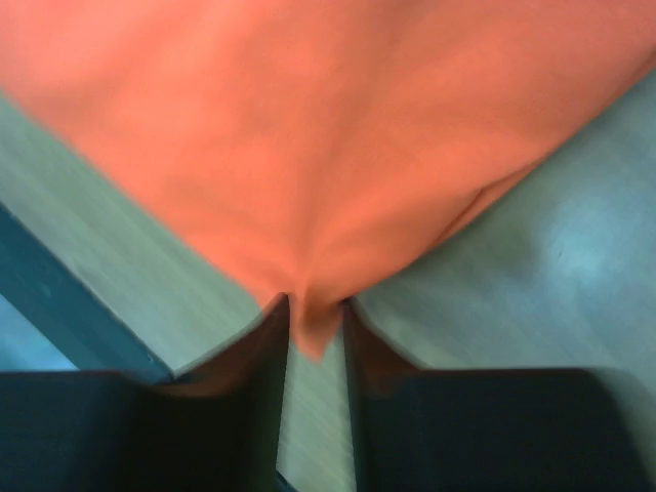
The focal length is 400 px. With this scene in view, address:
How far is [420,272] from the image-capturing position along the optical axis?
149mm

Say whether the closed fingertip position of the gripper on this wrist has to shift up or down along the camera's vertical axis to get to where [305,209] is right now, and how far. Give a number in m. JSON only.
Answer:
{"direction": "up", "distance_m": 0.034}

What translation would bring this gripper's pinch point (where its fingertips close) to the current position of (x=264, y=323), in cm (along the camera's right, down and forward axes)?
(-1.2, 0.1, -3.6)

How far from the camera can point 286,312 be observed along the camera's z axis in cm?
13.2

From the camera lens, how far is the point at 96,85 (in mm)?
160

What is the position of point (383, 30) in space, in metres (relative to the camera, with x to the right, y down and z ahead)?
(0.014, -0.058, 0.107)

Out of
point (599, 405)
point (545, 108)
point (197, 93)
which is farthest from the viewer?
point (197, 93)

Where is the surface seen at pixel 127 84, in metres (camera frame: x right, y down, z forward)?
(-0.079, -0.063, 0.154)

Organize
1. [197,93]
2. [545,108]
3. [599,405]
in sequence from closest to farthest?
1. [599,405]
2. [545,108]
3. [197,93]

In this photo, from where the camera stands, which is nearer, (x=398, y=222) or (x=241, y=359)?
(x=241, y=359)

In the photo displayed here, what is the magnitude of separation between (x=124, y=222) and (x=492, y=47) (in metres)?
0.203

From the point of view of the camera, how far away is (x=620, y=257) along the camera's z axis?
11.5cm

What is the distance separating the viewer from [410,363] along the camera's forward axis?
3.44 inches

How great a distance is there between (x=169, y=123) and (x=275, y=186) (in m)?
0.050

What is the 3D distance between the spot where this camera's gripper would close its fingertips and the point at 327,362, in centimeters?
6.5

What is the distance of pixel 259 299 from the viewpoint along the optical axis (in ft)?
0.605

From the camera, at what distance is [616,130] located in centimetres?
10.1

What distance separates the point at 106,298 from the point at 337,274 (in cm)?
21.4

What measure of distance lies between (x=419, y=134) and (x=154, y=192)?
4.67 inches

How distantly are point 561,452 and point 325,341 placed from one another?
0.152 metres

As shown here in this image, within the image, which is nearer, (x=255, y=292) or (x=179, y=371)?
(x=255, y=292)

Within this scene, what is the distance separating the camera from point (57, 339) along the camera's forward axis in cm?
37.0

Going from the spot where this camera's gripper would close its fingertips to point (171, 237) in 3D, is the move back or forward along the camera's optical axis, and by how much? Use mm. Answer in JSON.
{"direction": "forward", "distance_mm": 61}

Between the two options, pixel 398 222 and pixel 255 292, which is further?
pixel 255 292

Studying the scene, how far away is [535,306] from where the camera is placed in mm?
135

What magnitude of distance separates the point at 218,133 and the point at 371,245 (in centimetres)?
6.9

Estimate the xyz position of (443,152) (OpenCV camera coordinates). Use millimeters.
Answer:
(32, -27, 114)
